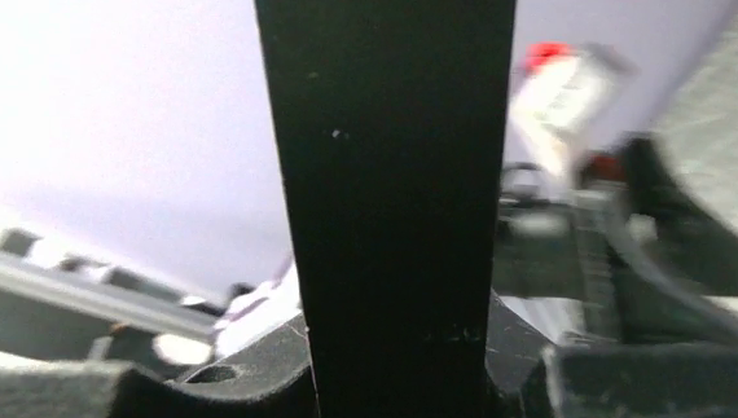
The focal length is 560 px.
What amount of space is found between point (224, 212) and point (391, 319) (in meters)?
0.798

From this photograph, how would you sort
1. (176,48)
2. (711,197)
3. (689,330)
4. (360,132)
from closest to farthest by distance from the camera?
(360,132), (689,330), (711,197), (176,48)

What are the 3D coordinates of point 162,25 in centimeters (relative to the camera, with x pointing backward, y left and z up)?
(-72.0, 25.1, 22.6)

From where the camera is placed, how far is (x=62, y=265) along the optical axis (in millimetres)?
874

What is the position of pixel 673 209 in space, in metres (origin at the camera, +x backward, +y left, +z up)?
(-0.308, -0.178, 0.000)

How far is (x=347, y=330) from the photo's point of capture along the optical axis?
0.076 metres

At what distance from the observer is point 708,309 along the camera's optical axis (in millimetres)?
225

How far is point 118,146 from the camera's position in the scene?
789mm

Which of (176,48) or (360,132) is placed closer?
(360,132)

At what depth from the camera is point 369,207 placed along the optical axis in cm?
6.8

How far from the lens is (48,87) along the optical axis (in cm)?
74.8

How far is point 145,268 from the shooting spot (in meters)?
0.877

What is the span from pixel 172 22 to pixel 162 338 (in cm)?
43.1

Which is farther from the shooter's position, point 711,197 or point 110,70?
point 110,70

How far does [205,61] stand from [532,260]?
22.83 inches

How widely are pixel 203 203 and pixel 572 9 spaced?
1.882 feet

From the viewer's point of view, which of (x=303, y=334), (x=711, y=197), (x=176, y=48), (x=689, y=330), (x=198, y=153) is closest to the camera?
(x=303, y=334)

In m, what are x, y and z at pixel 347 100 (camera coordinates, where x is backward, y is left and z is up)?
(-0.062, 0.002, 0.012)

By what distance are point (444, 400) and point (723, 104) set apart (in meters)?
0.747

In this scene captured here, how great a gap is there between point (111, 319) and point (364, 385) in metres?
0.799

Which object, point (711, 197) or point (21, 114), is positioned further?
point (21, 114)

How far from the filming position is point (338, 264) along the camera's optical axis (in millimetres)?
72

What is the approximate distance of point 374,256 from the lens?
0.071m
